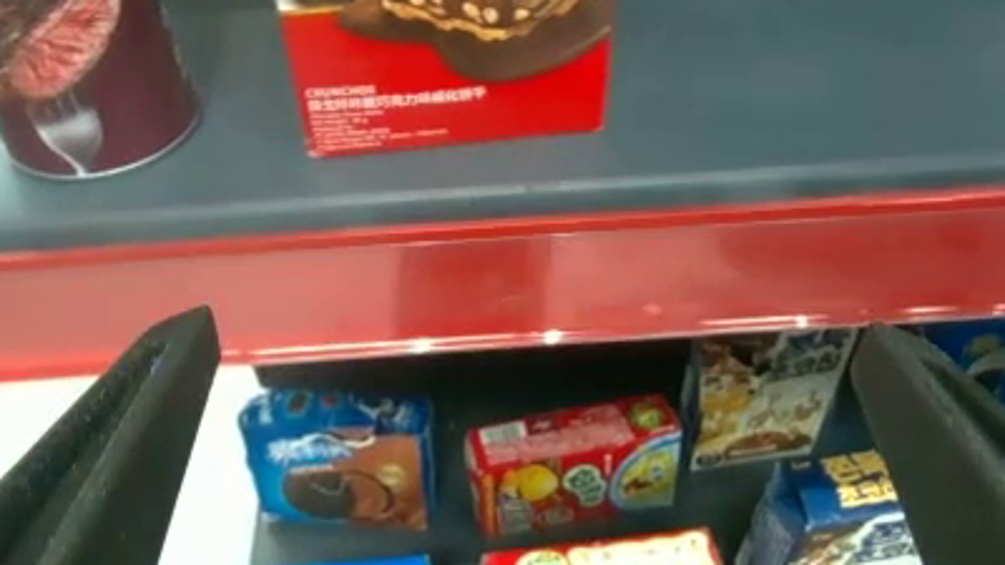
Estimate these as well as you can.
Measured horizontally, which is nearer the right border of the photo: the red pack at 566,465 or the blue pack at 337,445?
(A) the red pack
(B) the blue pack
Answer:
A
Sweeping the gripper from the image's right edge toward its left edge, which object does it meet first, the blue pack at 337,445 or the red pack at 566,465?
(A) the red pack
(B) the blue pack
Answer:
A
